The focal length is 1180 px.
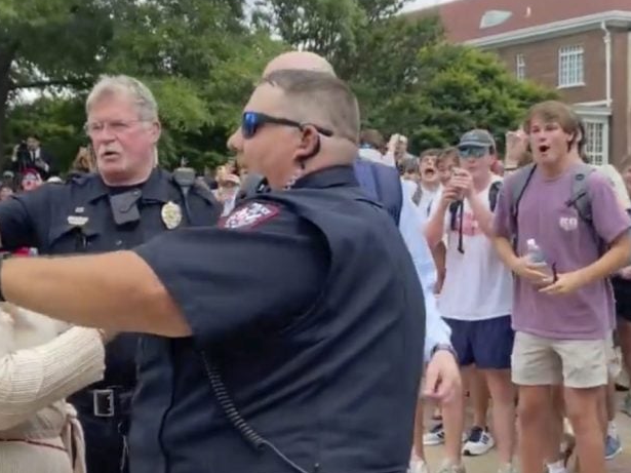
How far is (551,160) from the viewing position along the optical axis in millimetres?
5712

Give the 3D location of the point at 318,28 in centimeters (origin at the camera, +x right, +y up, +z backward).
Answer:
(8, 537, -3042)

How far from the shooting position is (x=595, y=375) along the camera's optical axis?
18.5ft

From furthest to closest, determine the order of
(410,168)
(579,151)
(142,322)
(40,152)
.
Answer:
1. (40,152)
2. (410,168)
3. (579,151)
4. (142,322)

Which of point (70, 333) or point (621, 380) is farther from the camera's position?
point (621, 380)

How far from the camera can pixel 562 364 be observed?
575cm

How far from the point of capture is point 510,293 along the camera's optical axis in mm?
6750

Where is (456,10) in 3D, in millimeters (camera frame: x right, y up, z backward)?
(7717, 12405, -65139)

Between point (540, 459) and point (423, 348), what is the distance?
3.52 m

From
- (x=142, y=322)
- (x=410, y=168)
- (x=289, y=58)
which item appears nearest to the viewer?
(x=142, y=322)

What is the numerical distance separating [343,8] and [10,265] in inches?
979

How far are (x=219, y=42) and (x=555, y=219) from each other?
17823 mm

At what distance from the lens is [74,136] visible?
26102 mm

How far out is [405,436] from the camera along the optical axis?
8.20 feet

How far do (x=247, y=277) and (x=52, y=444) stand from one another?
108 cm

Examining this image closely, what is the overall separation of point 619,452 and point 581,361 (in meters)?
1.94

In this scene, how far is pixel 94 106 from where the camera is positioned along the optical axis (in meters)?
4.24

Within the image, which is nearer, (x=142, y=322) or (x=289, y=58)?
(x=142, y=322)

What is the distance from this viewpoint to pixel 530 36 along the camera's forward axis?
5358 cm

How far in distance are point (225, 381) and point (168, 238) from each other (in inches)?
12.4

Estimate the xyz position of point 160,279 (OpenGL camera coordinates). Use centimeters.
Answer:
(-29, -8, -216)

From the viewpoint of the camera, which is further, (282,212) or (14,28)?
(14,28)

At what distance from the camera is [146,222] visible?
414cm
